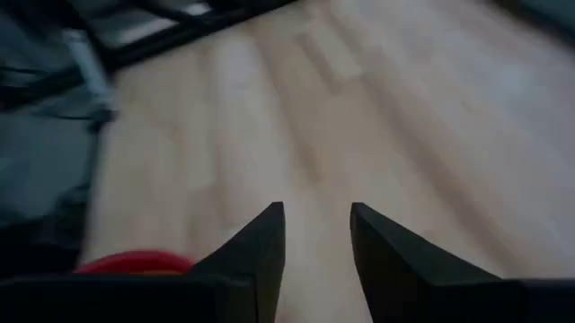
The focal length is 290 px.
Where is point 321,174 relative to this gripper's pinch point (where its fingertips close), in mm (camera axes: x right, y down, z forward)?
(29, -4, 264)

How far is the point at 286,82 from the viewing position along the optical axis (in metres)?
0.50

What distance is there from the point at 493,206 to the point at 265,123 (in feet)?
1.02

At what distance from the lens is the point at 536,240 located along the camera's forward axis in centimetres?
27.7

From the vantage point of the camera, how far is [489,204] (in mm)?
306

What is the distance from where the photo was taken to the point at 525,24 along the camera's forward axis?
17.76 inches

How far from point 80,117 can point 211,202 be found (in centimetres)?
39.9

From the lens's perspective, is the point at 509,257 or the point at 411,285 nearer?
the point at 411,285

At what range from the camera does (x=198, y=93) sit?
0.54 meters

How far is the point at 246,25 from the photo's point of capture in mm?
647

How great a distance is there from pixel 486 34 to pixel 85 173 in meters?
0.69

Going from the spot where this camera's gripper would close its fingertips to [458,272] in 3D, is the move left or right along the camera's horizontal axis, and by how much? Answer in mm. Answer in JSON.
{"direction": "right", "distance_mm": 24}

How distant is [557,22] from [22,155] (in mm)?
945

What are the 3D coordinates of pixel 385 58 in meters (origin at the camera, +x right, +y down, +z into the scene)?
(0.157, -0.171, 0.476)

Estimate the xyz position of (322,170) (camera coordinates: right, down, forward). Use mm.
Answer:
(42, 9, 377)

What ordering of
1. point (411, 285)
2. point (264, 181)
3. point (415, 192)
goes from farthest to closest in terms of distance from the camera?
point (264, 181) > point (415, 192) > point (411, 285)

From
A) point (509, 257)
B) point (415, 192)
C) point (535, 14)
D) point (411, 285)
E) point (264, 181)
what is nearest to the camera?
point (411, 285)

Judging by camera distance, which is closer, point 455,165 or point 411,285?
point 411,285

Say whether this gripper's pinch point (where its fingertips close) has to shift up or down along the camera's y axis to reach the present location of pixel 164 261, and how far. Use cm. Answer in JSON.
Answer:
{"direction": "down", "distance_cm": 6.4}

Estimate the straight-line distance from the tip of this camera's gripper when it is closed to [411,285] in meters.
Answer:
0.05

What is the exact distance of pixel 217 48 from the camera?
2.029 ft

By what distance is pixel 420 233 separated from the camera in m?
0.30

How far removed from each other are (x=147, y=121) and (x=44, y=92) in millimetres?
370

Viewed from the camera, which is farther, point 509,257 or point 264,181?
point 264,181

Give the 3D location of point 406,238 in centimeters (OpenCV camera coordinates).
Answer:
(3.1, 2.0, 7.7)

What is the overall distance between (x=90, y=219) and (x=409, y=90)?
50.0cm

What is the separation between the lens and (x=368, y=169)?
1.191ft
